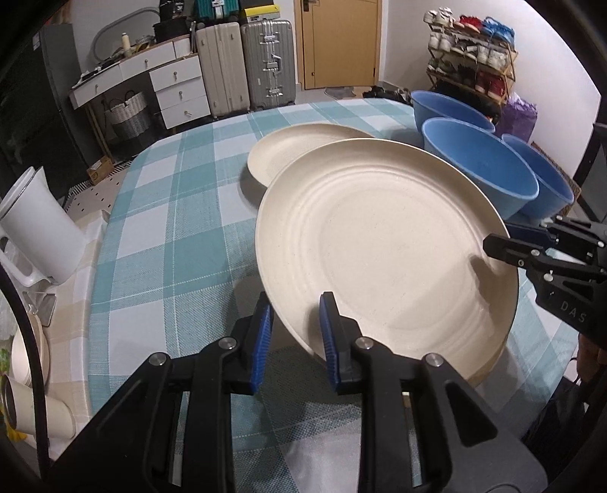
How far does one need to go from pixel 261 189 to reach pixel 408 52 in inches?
118.96

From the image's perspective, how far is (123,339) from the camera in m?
0.19

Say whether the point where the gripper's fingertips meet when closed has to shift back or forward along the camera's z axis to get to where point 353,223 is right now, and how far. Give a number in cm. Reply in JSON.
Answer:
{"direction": "forward", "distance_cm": 5.5}

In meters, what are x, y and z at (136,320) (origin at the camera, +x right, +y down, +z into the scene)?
(-0.183, 0.097, 0.208)

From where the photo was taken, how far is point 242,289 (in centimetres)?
23.5

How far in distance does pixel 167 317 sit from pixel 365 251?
0.691 feet

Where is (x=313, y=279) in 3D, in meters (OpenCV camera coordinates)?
(0.012, 0.029, 0.156)

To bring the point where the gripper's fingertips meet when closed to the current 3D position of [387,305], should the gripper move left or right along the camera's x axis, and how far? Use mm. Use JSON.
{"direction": "right", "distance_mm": 68}

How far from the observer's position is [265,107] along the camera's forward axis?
1869 millimetres

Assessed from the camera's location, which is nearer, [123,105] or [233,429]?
[233,429]

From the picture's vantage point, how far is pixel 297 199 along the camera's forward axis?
0.593ft

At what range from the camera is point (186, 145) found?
468mm

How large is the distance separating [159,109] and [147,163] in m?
1.71

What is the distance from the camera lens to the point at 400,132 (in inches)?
18.35

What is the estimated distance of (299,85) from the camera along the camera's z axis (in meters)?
2.38

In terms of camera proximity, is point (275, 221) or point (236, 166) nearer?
point (275, 221)

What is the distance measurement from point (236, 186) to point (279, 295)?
0.26 m

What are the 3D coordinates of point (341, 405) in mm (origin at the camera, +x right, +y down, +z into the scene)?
(39, 144, 155)

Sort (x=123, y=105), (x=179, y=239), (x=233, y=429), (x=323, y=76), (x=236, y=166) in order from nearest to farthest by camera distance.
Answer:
(x=233, y=429), (x=179, y=239), (x=236, y=166), (x=123, y=105), (x=323, y=76)

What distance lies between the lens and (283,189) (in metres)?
0.17

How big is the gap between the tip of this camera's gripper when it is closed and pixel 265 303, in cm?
2.7

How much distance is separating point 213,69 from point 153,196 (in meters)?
1.73

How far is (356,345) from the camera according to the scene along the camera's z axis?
74 millimetres

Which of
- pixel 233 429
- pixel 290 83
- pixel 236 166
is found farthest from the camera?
pixel 290 83

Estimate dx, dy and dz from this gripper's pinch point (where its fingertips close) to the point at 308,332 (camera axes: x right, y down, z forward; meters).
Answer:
(0.008, 0.020, -0.007)

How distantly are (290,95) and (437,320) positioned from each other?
7.155 ft

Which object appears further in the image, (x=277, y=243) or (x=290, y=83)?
(x=290, y=83)
